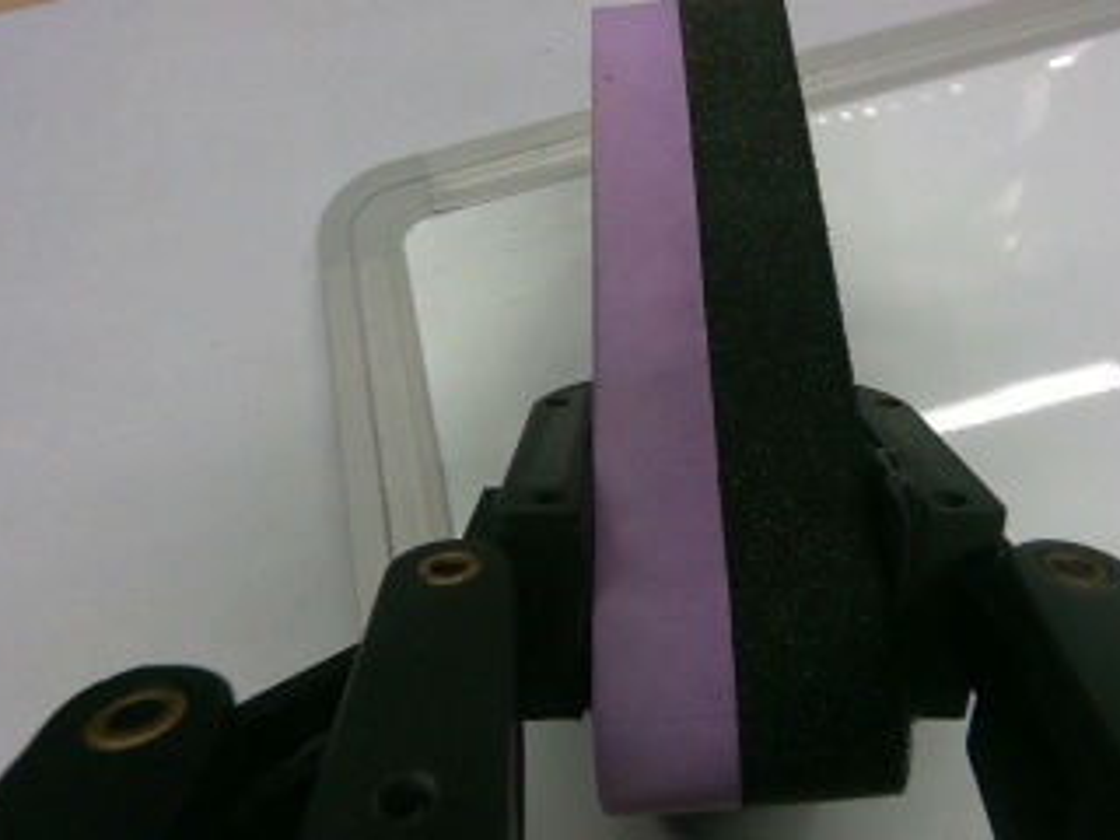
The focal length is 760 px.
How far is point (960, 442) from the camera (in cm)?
12.9
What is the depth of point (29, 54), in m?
0.215
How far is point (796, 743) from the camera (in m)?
0.064
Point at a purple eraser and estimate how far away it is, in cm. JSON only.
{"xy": [663, 600], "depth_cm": 6.8}
